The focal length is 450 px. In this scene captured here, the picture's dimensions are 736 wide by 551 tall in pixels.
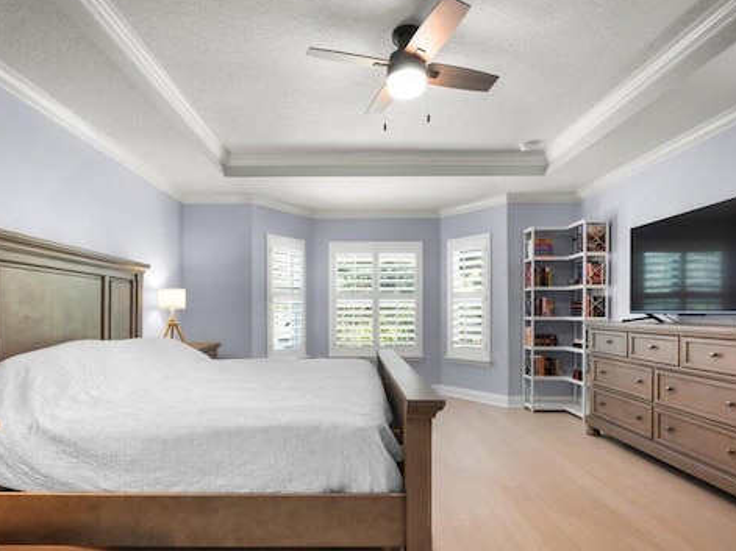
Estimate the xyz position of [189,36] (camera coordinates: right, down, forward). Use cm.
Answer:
(-95, -126, 240)

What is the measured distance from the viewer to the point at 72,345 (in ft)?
7.24

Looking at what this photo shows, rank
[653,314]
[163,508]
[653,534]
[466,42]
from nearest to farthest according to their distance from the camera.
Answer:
[163,508] → [653,534] → [466,42] → [653,314]

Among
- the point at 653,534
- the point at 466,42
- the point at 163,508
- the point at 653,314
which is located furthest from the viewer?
the point at 653,314

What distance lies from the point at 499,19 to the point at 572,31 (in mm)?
422

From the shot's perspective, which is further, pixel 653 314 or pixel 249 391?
pixel 653 314

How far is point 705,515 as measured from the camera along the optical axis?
2.38 metres

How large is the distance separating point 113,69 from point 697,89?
3.30m

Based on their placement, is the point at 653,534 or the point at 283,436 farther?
the point at 653,534

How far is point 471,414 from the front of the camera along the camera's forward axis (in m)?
4.55

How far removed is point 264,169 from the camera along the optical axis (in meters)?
4.25

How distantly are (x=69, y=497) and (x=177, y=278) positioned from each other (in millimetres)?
3347

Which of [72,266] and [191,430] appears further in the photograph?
[72,266]

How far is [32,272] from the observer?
2390 mm

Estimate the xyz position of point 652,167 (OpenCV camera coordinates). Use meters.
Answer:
(2.38, -0.89, 3.97)

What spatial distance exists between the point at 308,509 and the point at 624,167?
407 centimetres

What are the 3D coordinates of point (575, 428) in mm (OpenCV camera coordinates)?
(1850, 1380, 4077)

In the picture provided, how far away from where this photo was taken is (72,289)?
2740mm

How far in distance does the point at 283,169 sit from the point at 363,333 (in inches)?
92.2

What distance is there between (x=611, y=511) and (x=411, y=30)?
107 inches

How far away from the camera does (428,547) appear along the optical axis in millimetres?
1653

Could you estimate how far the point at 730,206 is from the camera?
2948 mm

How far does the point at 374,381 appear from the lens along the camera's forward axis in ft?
8.33
